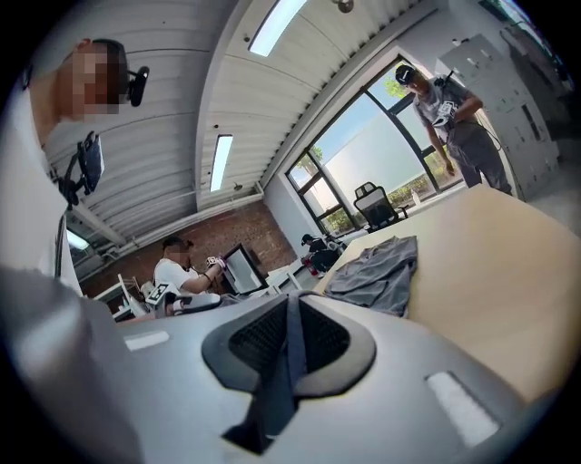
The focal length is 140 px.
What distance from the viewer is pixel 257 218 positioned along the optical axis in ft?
12.491

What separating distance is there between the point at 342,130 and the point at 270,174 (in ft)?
6.508

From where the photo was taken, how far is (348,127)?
210.1cm

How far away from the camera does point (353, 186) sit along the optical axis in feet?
8.309

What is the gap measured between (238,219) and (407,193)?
3796 millimetres

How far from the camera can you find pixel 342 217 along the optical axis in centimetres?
297.3

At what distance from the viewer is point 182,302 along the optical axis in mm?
207

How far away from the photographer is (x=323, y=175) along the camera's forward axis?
109.94 inches

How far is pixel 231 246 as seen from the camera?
3.156 metres

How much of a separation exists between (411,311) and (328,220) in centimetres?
309.4

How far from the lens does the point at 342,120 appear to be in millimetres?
2101

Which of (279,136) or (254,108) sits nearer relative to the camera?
(254,108)

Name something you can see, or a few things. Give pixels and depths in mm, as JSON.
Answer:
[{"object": "garment", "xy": [376, 267], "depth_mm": 502}]

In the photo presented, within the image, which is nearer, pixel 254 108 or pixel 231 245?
pixel 254 108

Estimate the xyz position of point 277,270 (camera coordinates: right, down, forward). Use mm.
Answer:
(-248, 577, 1820)

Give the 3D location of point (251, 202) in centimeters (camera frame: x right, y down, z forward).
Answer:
(-128.0, -77.3, 388.1)

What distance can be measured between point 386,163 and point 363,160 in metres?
0.413

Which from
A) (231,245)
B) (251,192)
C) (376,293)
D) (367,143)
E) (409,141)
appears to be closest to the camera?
(376,293)
